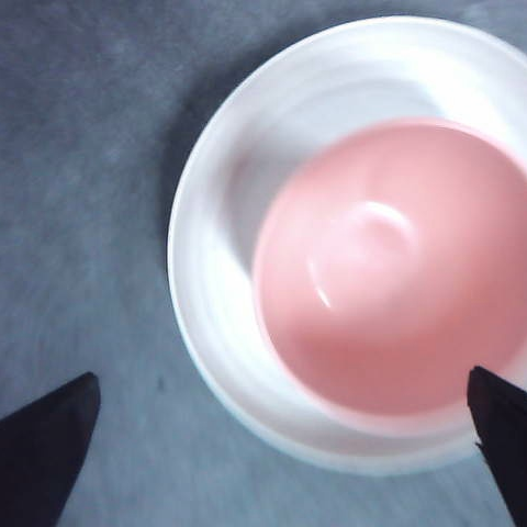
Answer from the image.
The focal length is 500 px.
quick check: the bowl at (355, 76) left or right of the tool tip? Right.
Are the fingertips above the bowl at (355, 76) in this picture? No.
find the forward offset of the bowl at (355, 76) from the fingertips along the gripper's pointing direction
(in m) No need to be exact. 0.13 m.
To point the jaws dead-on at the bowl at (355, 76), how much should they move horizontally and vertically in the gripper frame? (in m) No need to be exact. Right 0.03 m, up 0.07 m.
